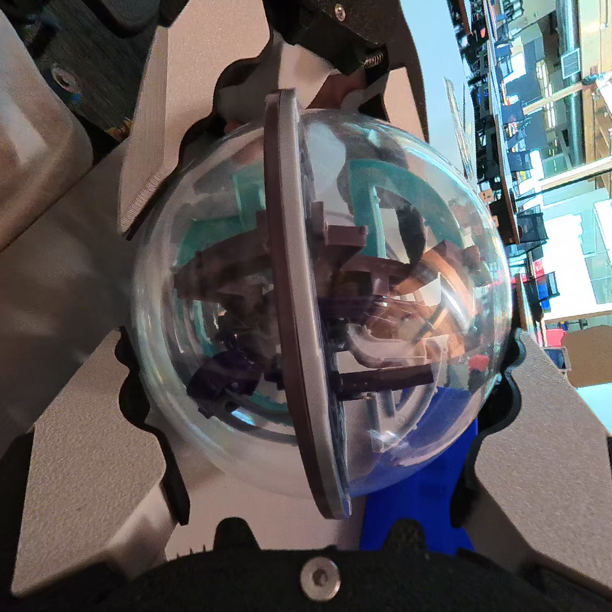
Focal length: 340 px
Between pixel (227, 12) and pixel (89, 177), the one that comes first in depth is pixel (227, 12).
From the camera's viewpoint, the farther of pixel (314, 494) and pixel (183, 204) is pixel (183, 204).
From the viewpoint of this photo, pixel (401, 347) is four inches away.
